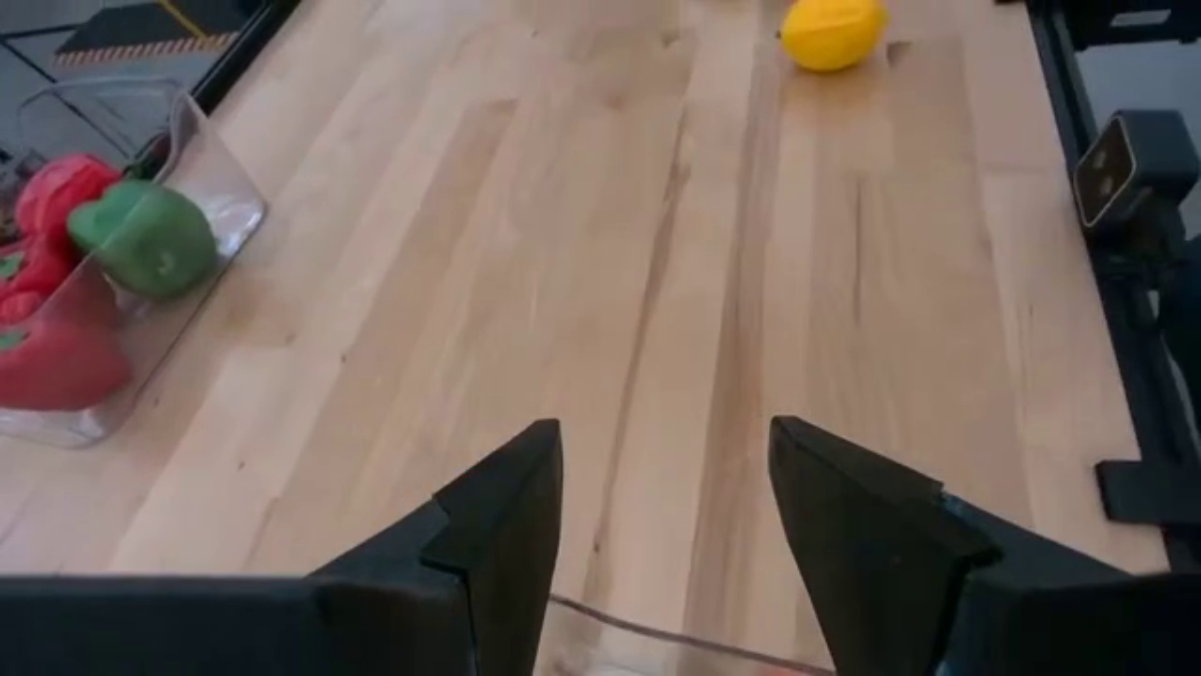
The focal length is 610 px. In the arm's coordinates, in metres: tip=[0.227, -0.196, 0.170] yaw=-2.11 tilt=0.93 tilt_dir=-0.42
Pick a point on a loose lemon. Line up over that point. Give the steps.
Loose lemon: at (834, 32)
Going straight down, the gripper lands at: (701, 617)
Gap right in the picture ≈ 0.121 m
Gap up in the picture ≈ 0.355 m
Picture right, in the arm's axes = (cos(yaw), sin(yaw)) = (cos(-2.11), sin(-2.11)) = (-0.513, -0.858)
Picture up, in the arm's axes = (-sin(yaw), cos(yaw)) = (0.858, -0.513)
Move = gap right × picture right + gap up × picture up = 0.121 × (-0.513, -0.858) + 0.355 × (0.858, -0.513) = (0.243, -0.286) m
New position = tip + move = (0.227, -0.196) + (0.243, -0.286) = (0.470, -0.482) m
Length of the move = √(0.243² + (-0.286)²) = 0.375 m
Lined up to begin with (within 0.02 m)? 0.375 ≥ 0.02, so no
